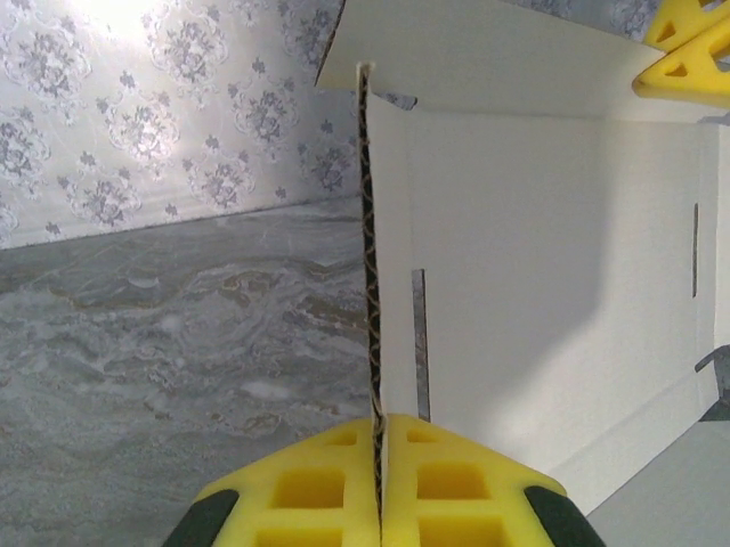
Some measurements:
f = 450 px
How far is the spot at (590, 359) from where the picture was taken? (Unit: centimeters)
roughly 17 cm
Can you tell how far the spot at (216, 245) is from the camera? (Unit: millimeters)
roughly 437 mm
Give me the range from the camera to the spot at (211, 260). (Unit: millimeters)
roughly 416 mm
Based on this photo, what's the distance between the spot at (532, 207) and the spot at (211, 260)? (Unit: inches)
roughly 14 in
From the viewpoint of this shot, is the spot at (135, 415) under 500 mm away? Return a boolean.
true
